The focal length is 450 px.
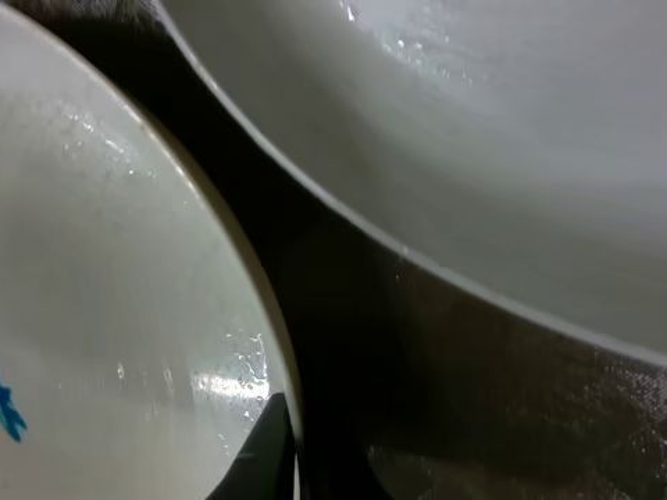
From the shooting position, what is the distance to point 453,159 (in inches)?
3.01

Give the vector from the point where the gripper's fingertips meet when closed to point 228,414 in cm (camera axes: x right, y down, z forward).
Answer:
(-1.7, 0.3, 0.8)

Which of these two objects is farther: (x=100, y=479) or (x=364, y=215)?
(x=100, y=479)

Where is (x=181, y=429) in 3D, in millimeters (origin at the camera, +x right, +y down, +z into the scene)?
(-38, 45, 110)

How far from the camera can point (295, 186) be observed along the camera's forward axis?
87 millimetres

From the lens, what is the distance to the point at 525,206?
0.075 metres

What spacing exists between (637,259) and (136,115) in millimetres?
91

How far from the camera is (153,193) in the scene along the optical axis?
0.304ft

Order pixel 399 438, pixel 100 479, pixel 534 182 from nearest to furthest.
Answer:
1. pixel 534 182
2. pixel 399 438
3. pixel 100 479

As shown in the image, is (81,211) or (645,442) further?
(81,211)

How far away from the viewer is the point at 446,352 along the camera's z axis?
0.087m

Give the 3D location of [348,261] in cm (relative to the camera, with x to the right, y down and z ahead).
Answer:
(0.3, 0.2, 8.8)

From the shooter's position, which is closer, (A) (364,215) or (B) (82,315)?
(A) (364,215)

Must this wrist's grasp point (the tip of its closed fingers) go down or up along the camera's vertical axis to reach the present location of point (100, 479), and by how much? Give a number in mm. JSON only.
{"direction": "down", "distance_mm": 32}

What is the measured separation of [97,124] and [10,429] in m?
0.106

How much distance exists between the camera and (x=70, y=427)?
0.126 meters

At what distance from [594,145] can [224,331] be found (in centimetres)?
7.5

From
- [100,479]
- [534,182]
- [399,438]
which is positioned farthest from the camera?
[100,479]

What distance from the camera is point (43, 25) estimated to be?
0.096 meters

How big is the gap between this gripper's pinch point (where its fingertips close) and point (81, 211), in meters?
0.069

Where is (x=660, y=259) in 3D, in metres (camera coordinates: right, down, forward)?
(0.050, 0.001, 0.072)

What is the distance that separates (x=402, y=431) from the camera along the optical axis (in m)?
0.094

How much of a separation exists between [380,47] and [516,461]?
8.0 centimetres

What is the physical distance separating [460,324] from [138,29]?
0.087 metres

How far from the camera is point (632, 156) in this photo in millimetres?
69

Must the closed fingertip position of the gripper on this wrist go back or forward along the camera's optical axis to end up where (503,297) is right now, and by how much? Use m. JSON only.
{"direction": "back", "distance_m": 0.018}
